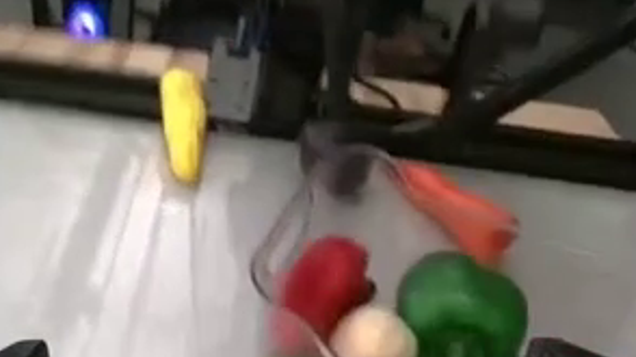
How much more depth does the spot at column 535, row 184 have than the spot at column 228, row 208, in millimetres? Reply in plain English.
The additional distance from the camera to the spot at column 535, row 184, beyond the spot at column 228, row 208, is 119 millimeters.
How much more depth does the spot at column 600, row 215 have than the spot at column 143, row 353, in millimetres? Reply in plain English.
The additional distance from the camera to the spot at column 600, row 215, beyond the spot at column 143, row 353, is 239 millimeters.
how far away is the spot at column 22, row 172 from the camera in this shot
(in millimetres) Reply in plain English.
The camera is separated from the spot at column 22, row 172 by 541 millimeters.
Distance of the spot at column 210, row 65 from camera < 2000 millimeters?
yep
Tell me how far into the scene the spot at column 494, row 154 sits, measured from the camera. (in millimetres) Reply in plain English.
The z-distance from the camera to the spot at column 494, row 154 is 675 millimeters.
